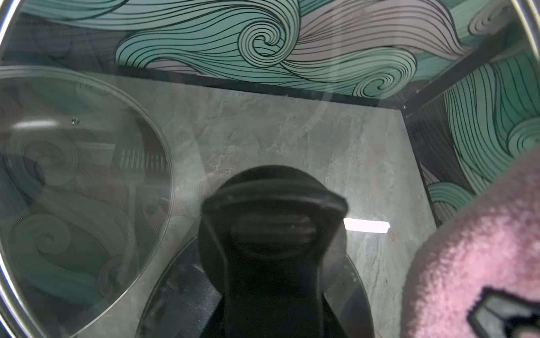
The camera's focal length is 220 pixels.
In camera coordinates, point (375, 62) has a depth of 51.7 cm.
Point (116, 39) appears at a camera distance of 40.0 cm.
Point (319, 286) and point (116, 39) are 50.4 cm apart.
Of point (319, 286) and point (98, 12), the one sitting further away is point (98, 12).
Between point (320, 143) and point (375, 62), the distance is 22.3 cm.
The estimated depth of point (320, 143) from the camera is 50.9 cm.
